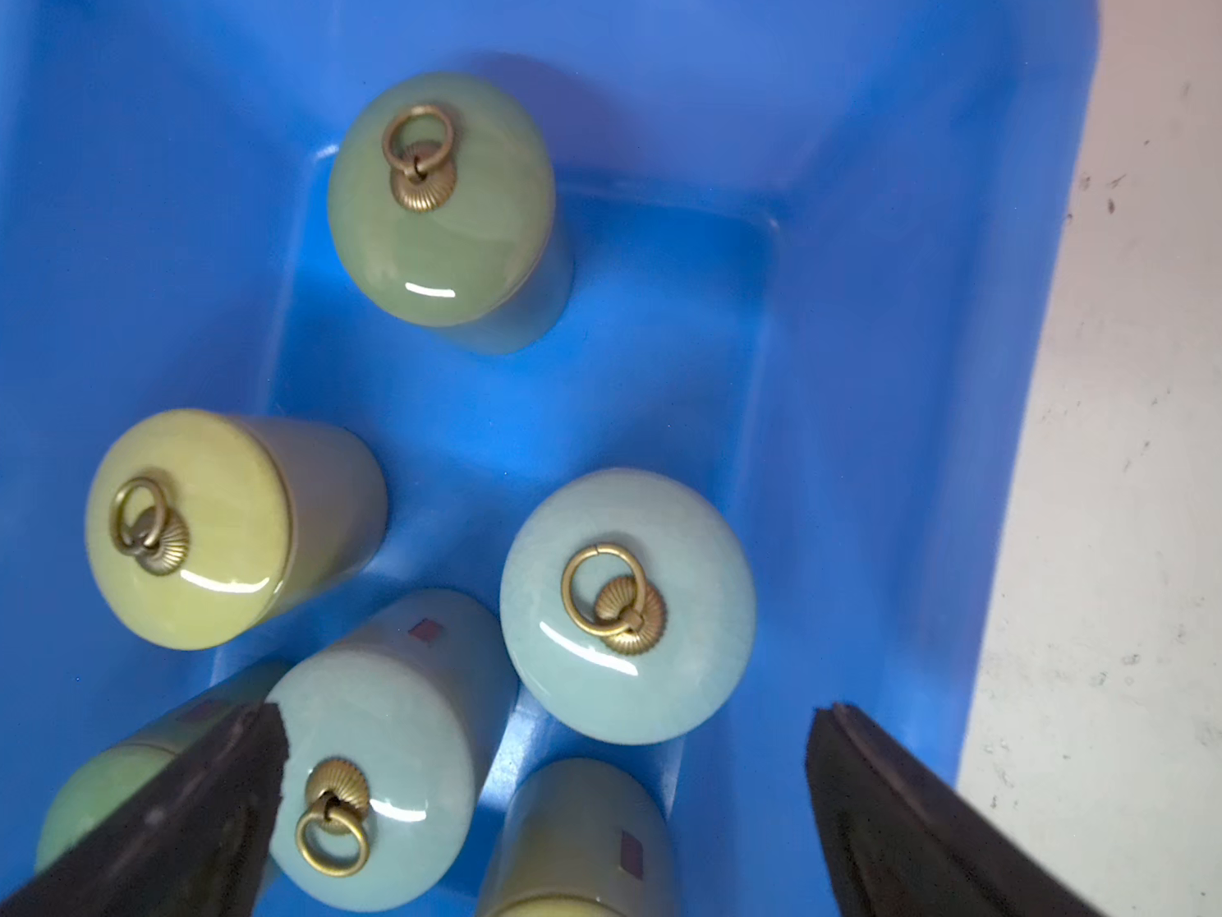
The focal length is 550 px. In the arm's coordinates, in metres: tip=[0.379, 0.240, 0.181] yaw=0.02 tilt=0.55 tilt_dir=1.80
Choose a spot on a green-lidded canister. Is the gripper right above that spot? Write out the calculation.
Green-lidded canister: at (447, 237)
Going straight down, the gripper lands at: (587, 629)
Error right in the image: about -0.048 m
Error up in the image: about 0.114 m
Image right, in the arm's axes = (cos(yaw), sin(yaw)) = (cos(0.02), sin(0.02)) = (1.000, 0.020)
Image up, in the arm's axes = (-sin(yaw), cos(yaw)) = (-0.020, 1.000)
Move = error right * image right + error up * image up = -0.048 * (1.000, 0.020) + 0.114 * (-0.020, 1.000) = (-0.050, 0.113) m
New position = tip + move = (0.379, 0.240) + (-0.050, 0.113) = (0.329, 0.353) m
Length of the move = sqrt((-0.050)^2 + 0.113^2) = 0.124 m
Lined up (within 0.02 m)? 0.124 >= 0.02, so no
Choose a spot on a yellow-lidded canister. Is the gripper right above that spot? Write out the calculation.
Yellow-lidded canister: at (234, 514)
Going straight down, the gripper lands at: (587, 629)
Error right in the image: about -0.121 m
Error up in the image: about 0.027 m
Image right, in the arm's axes = (cos(yaw), sin(yaw)) = (cos(0.02), sin(0.02)) = (1.000, 0.020)
Image up, in the arm's axes = (-sin(yaw), cos(yaw)) = (-0.020, 1.000)
Move = error right * image right + error up * image up = -0.121 * (1.000, 0.020) + 0.027 * (-0.020, 1.000) = (-0.122, 0.025) m
New position = tip + move = (0.379, 0.240) + (-0.122, 0.025) = (0.257, 0.265) m
Length of the move = sqrt((-0.122)^2 + 0.025^2) = 0.125 m
Lined up (within 0.02 m)? 0.125 >= 0.02, so no
